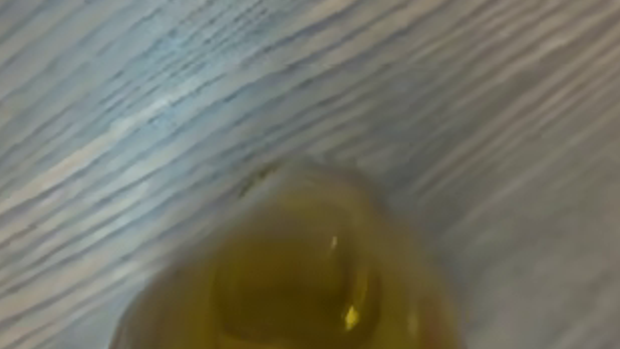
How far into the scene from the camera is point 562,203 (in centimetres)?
26.2

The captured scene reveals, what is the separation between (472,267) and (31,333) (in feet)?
0.56

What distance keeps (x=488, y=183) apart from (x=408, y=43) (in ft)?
0.21

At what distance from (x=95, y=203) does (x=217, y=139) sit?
5.1cm

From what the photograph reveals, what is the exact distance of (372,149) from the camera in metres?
0.25

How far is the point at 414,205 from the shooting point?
0.836 ft

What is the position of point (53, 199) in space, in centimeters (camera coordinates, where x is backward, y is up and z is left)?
(-23.7, -0.9, 9.6)

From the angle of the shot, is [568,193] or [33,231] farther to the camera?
[568,193]

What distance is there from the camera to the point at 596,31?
0.26 m

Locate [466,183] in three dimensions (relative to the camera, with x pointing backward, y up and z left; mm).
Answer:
(-257, -3, -60)

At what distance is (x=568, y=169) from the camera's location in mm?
262

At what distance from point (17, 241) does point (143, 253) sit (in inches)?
1.84

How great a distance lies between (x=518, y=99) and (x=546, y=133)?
0.058 ft

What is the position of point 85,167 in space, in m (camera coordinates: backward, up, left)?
(-0.239, 0.003, 0.084)

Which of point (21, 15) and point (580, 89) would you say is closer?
point (21, 15)

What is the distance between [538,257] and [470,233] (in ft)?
0.10

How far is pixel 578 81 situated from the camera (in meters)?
0.26

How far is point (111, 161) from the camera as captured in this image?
0.787 ft

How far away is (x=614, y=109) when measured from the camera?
26.4 centimetres

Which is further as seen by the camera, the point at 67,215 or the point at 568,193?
the point at 568,193

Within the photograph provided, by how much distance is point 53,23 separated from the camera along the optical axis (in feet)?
0.77
